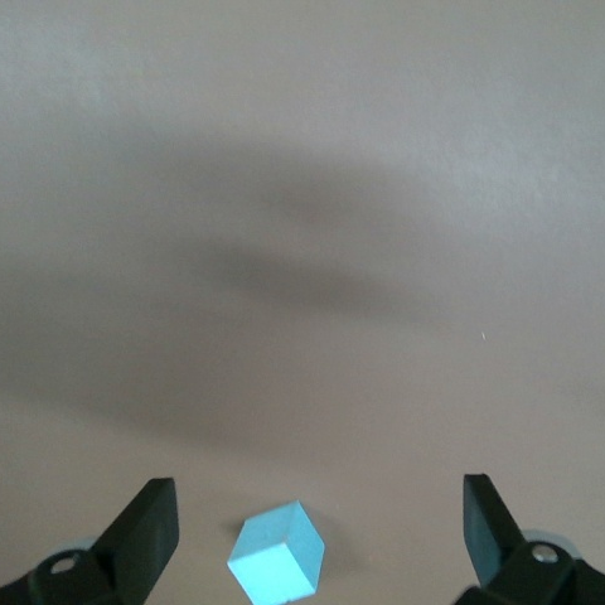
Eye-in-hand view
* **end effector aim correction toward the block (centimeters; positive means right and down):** -5.6, +19.9
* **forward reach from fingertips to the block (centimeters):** 25.2
